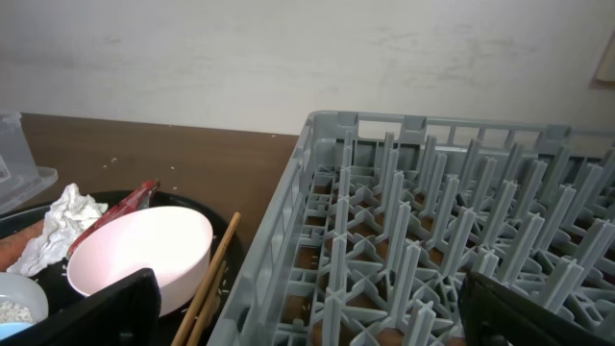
How far is the surface at (161, 121) from the surface at (153, 265)?
a. 234 millimeters
b. 906 millimeters
c. 460 millimeters
c
From the camera, how far is the surface at (294, 141)?
a. 983 millimeters
b. 389 millimeters
c. 1564 millimeters
d. 618 millimeters
d
How far apart, point to point, are the surface at (192, 281) and the surface at (14, 86)?
a. 460 millimeters
b. 793 millimeters
b
I need to know: is the surface at (131, 14) nearer the camera than the surface at (161, 121) is?
a. Yes
b. No
a
whether the surface at (145, 221) is farther from the viewer than the surface at (192, 281)
a. Yes
b. No
a
